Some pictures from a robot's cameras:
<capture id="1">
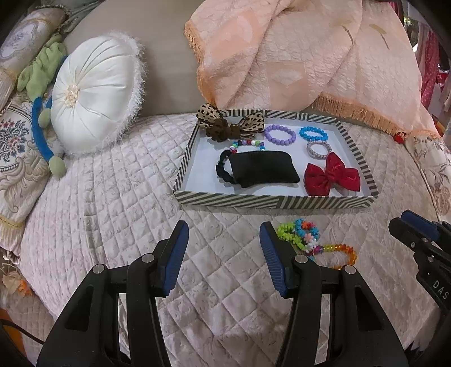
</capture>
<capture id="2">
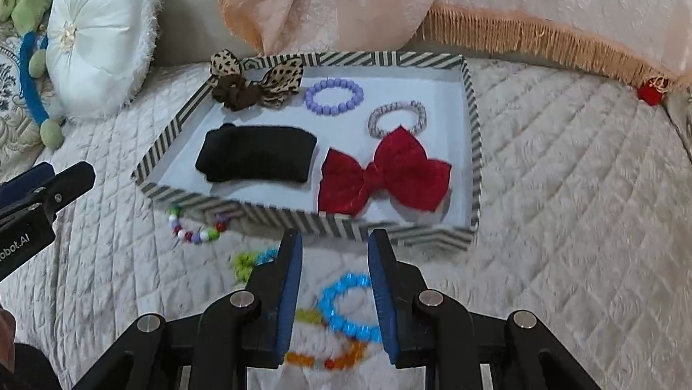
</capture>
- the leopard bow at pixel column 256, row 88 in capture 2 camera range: 36.9 cm
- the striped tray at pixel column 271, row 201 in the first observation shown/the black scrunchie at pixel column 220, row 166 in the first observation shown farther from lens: The black scrunchie
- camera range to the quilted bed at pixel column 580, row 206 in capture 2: 20.8 cm
